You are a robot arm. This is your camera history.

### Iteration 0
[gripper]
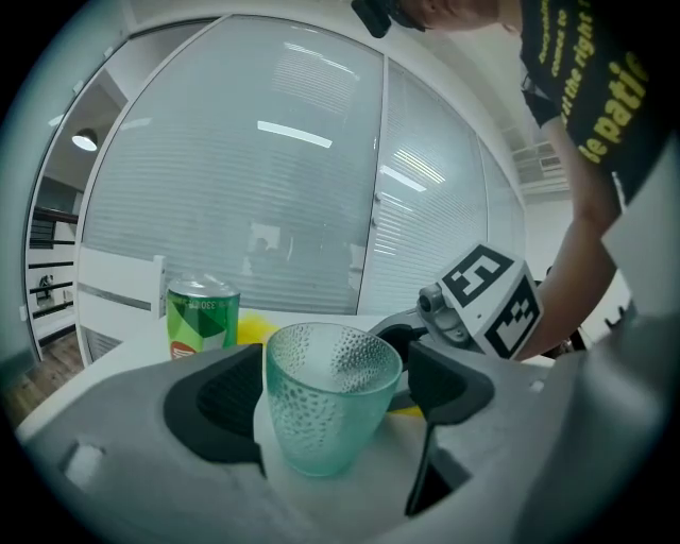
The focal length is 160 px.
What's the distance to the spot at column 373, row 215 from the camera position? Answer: about 22 inches

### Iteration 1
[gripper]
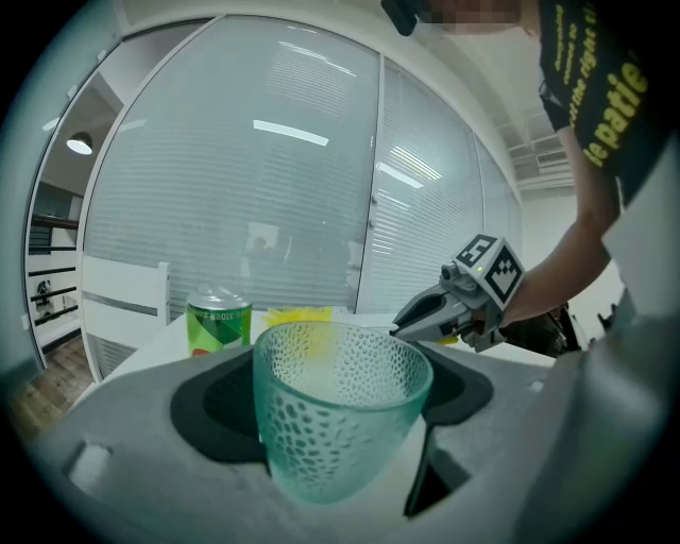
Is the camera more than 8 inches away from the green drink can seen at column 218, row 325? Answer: nope
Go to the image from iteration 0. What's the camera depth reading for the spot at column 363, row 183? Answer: about 22 inches
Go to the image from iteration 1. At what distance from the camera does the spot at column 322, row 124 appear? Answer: about 19 inches
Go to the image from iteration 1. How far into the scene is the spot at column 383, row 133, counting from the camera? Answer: about 23 inches
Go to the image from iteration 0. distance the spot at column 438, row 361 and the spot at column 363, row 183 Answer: about 24 inches
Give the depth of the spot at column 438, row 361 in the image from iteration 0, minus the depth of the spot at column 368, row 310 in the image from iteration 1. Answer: -22 inches
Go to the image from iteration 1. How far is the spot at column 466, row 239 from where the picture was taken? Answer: about 36 inches
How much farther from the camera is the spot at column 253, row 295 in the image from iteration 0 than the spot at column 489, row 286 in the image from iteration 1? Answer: 12 inches
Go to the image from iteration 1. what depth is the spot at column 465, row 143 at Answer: about 37 inches
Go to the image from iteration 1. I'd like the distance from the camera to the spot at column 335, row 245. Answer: about 22 inches
